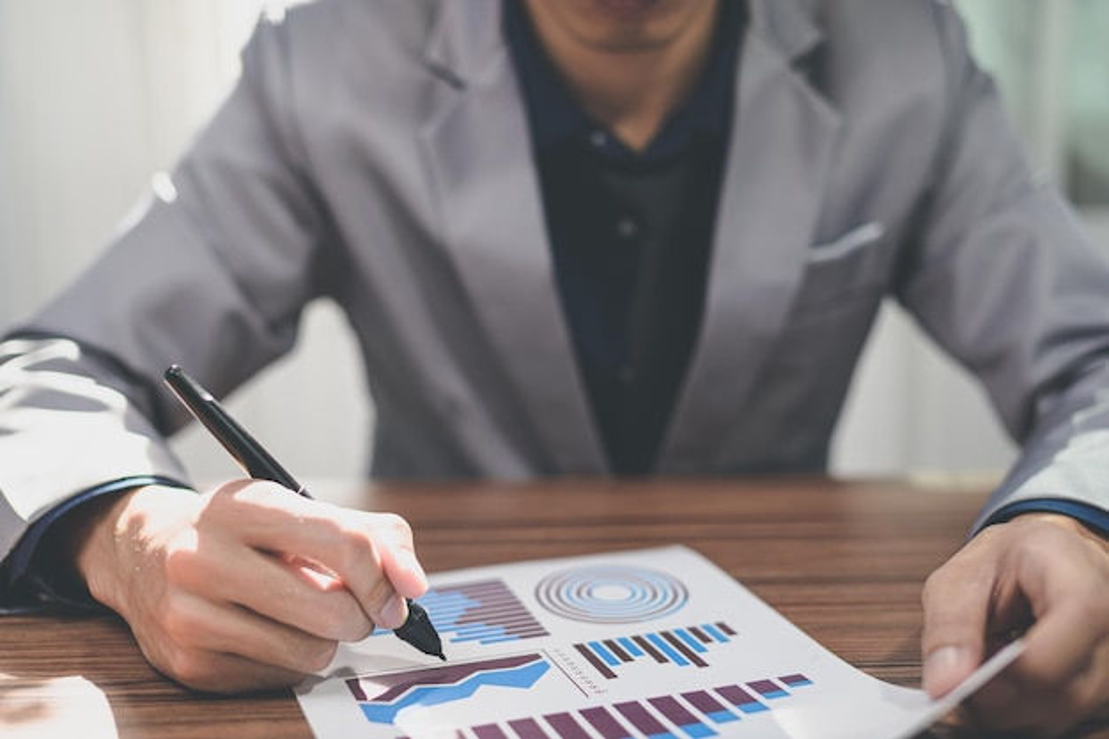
Longest visible extent of the black pen? Round it. 13 cm
What's the distance to the black pen from the camera position? Round it. 51 cm
